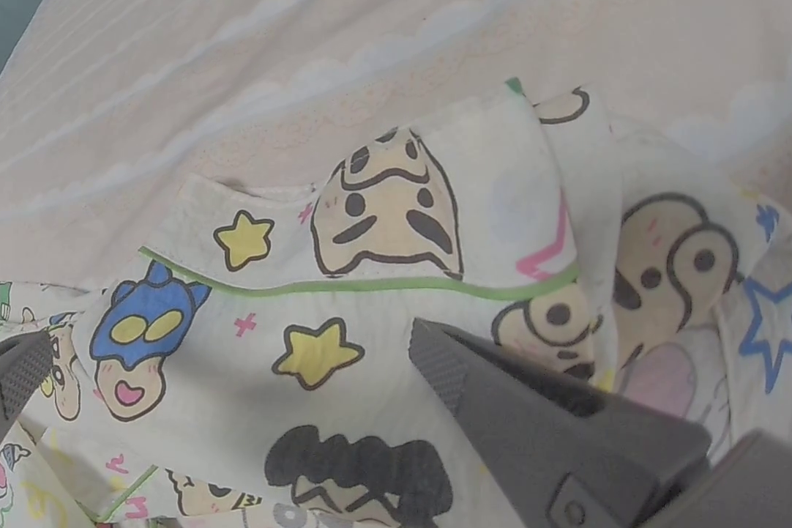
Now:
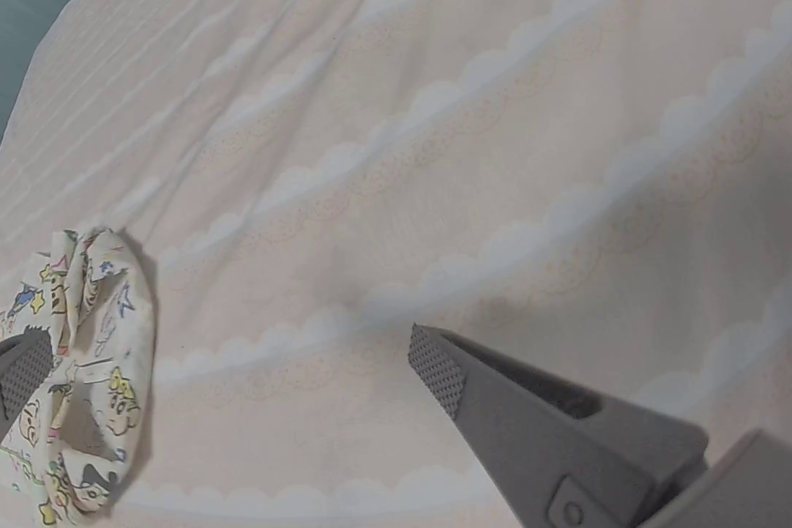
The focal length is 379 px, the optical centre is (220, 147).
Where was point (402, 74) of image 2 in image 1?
[539, 113]
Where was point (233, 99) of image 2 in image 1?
[244, 81]
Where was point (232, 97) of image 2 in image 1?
[244, 76]
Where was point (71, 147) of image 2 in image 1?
[53, 94]
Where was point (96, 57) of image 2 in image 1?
out of view
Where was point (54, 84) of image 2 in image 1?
[61, 17]
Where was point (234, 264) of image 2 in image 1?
hidden
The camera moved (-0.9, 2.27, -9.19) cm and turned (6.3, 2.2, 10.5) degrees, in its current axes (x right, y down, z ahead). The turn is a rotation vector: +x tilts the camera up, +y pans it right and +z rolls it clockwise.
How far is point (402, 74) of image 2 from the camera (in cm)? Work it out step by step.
Same point in image 1: (539, 113)
Lens distortion: too large to triangulate
Depth ≈ 18.7 cm
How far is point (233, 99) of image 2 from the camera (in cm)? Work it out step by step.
Same point in image 1: (244, 81)
Lens distortion: small
Without the rotation = (244, 81) rotated by (-6.3, -2.2, -10.5) degrees = (221, 121)
Shift in y = 121 - 99 = 22 px
Pixels from centre = 121 - 147 = -26 px
Depth = (focal length × move down - pixels from centre × move ahead) / shift = (379 × 2.27 - (-26) × (-9.19)) / 22 = (860.33 - 238.94) / 22 = 621.39 / 22 = 28.2 cm
